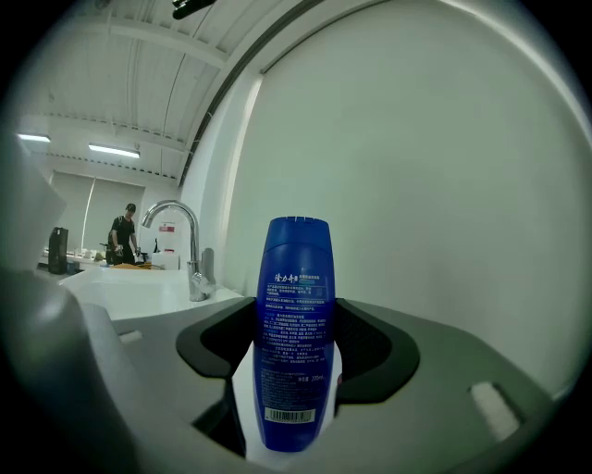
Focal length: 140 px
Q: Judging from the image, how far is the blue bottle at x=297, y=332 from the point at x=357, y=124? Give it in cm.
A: 43.4 centimeters
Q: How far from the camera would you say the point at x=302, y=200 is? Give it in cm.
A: 38.6 centimeters
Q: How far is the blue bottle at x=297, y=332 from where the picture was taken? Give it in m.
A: 0.071 meters
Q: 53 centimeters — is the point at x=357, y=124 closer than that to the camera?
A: yes
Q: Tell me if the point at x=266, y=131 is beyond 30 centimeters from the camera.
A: yes
